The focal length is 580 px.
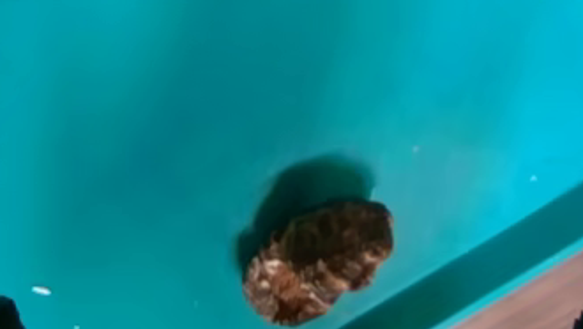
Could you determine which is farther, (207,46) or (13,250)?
(13,250)

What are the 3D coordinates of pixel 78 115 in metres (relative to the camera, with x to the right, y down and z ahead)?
(-0.072, -0.017, 0.195)

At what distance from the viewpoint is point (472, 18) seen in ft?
0.61

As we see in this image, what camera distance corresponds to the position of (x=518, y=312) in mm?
240

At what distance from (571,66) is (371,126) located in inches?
2.86

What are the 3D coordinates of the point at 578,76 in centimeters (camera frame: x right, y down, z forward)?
(10.1, -3.1, 19.8)

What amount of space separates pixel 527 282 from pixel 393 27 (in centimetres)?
10.8

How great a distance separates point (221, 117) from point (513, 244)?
12.0 centimetres

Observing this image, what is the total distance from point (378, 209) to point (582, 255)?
3.74 inches

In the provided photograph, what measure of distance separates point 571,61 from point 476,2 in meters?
0.04

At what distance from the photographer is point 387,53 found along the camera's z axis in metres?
0.19

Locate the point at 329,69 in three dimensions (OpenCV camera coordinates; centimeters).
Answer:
(1.3, -3.2, 19.2)

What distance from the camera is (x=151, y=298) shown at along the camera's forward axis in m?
0.23

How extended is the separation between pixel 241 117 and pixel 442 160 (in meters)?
0.07

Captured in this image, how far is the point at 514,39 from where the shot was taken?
19.1 cm

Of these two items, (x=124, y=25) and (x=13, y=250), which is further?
(x=13, y=250)

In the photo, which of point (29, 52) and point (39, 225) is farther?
point (39, 225)

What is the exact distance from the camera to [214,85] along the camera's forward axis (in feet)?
0.63

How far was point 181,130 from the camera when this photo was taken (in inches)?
7.81

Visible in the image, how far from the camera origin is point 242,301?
0.23m

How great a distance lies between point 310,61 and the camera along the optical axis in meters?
0.19
